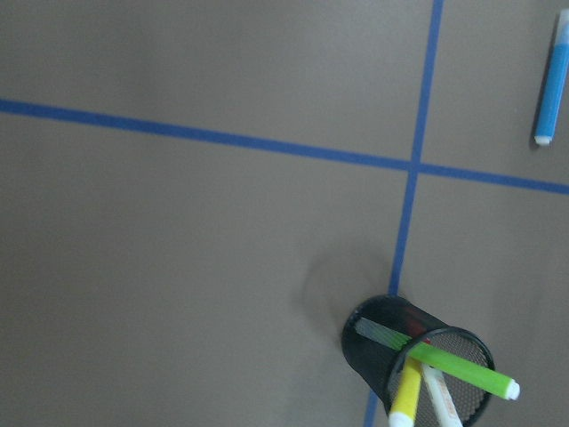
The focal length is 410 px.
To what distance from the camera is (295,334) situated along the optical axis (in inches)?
14.68

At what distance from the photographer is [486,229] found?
0.40m

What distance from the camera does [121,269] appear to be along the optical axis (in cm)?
33.6

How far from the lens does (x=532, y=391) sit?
0.44m

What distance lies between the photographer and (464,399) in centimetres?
31.4

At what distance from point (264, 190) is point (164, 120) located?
9.8 cm

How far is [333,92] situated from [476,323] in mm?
267

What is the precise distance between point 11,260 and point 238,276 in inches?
6.97

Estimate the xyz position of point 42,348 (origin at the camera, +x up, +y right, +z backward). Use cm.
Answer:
(-10.7, -19.4, -32.9)

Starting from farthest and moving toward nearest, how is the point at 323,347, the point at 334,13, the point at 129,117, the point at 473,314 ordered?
the point at 473,314, the point at 323,347, the point at 334,13, the point at 129,117

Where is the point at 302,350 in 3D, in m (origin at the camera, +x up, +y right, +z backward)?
(-0.123, 0.017, -0.376)

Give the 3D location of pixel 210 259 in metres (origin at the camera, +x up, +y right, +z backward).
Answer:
(-0.037, -0.063, -0.350)

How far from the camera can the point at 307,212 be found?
36.3cm

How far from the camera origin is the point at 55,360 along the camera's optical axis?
33.3 cm

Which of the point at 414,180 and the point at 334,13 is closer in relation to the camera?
the point at 334,13

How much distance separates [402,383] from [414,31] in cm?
29.3

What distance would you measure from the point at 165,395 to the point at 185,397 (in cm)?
1.7

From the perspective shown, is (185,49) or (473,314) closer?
(185,49)

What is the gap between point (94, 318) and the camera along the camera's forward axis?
1.100ft

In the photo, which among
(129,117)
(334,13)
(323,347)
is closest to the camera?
(129,117)

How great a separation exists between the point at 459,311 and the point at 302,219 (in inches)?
7.32

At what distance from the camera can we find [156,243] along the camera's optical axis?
33.9 centimetres

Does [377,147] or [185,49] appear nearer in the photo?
[185,49]
